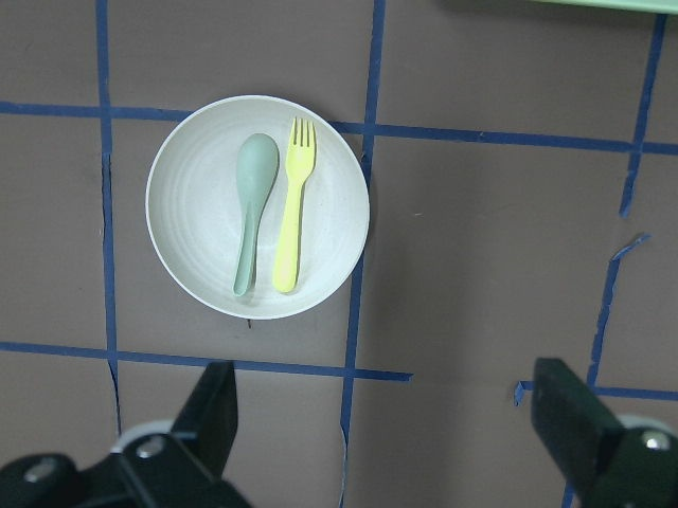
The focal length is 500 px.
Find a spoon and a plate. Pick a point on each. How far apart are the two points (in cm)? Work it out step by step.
Spoon: at (257, 156), depth: about 43.6 cm
Plate: at (192, 193), depth: about 44.9 cm
Offset in the image plane: about 6.9 cm
Depth offset = 44.9 - 43.6 = 1.3 cm
Straight-line distance = sqrt(offset in the image plane^2 + depth offset^2) = sqrt(6.9^2 + 1.3^2) = 7.0 cm
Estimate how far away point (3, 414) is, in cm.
50.9
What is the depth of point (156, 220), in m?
0.440
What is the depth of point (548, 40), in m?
0.418
